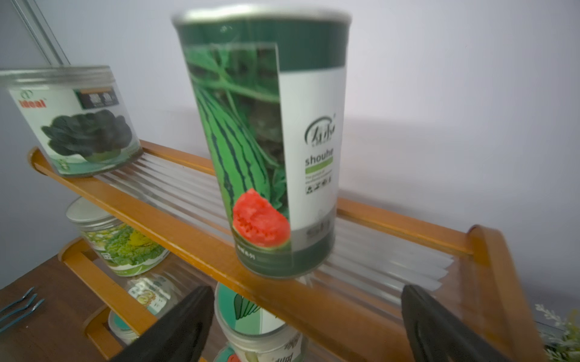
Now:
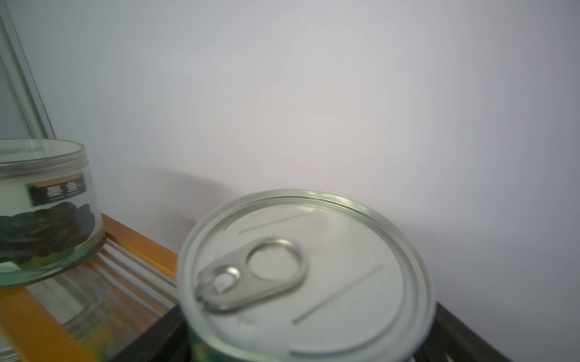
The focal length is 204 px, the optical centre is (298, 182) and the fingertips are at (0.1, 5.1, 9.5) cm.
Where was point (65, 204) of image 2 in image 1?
[106, 112]
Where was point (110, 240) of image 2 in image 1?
[146, 153]
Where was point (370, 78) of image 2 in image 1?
out of view
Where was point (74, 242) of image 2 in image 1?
[119, 145]
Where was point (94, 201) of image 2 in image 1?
[127, 116]
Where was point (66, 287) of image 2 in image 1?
[124, 179]
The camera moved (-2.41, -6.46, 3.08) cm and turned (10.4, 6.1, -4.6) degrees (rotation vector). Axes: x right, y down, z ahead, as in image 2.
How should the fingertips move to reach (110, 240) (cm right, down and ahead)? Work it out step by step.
Same point in image 1: (146, 153)
Lens distortion: small, but non-square pixels can throw off triangulation
Depth ≈ 21.8 cm
Right of the camera ≈ -20.3 cm
Down from the camera ≈ 5.8 cm
From the fingertips = (right, down, depth) - fingertips = (-20.3, 5.8, 21.8) - (0.1, 5.1, 9.5) = (-20.4, 0.7, 12.3) cm
Between the fingers? no
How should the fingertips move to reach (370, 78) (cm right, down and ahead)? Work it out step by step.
Same point in image 1: out of view, so can't triangulate
Depth ≈ 22.7 cm
Right of the camera ≈ 8.0 cm
Down from the camera ≈ -10.8 cm
From the fingertips = (right, down, depth) - fingertips = (8.0, -10.8, 22.7) - (0.1, 5.1, 9.5) = (7.9, -15.9, 13.2) cm
Between the fingers? no
